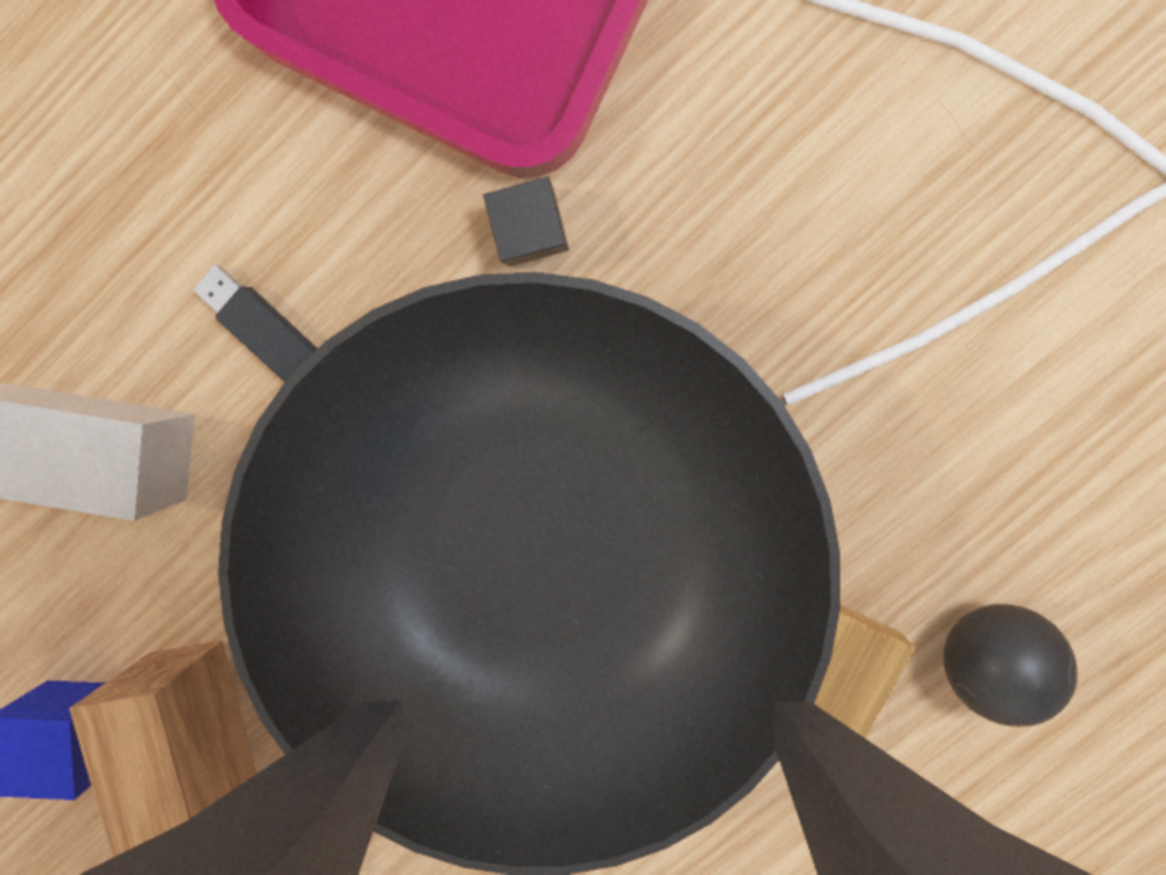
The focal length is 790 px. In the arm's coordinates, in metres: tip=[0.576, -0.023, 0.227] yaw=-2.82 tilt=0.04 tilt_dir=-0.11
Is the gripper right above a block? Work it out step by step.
Block: pixel (525, 222)
Where the gripper would land: (604, 486)
Error right in the image ≈ -0.025 m
Error up in the image ≈ 0.089 m
Image right, in the arm's axes = (cos(yaw), sin(yaw)) = (cos(-2.82), sin(-2.82)) = (-0.949, -0.316)
Image up, in the arm's axes = (-sin(yaw), cos(yaw)) = (0.316, -0.949)
Move = error right × image right + error up × image up = -0.025 × (-0.949, -0.316) + 0.089 × (0.316, -0.949) = (0.052, -0.077) m
Goal = tip + move = (0.576, -0.023) + (0.052, -0.077) = (0.628, -0.100) m
Length of the move = √(0.052² + (-0.077)²) = 0.093 m
Lined up (within 0.02 m)? 0.093 ≥ 0.02, so no
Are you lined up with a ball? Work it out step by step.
Ball: pixel (1011, 665)
Where the gripper would land: (604, 486)
Error right in the image ≈ 0.128 m
Error up in the image ≈ -0.049 m
Image right, in the arm's axes = (cos(yaw), sin(yaw)) = (cos(-2.82), sin(-2.82)) = (-0.949, -0.316)
Image up, in the arm's axes = (-sin(yaw), cos(yaw)) = (0.316, -0.949)
Move = error right × image right + error up × image up = 0.128 × (-0.949, -0.316) + (-0.049) × (0.316, -0.949) = (-0.137, 0.006) m
Goal = tip + move = (0.576, -0.023) + (-0.137, 0.006) = (0.439, -0.017) m
Length of the move = √((-0.137)² + 0.006²) = 0.137 m
Lined up (within 0.02 m)? 0.137 ≥ 0.02, so no
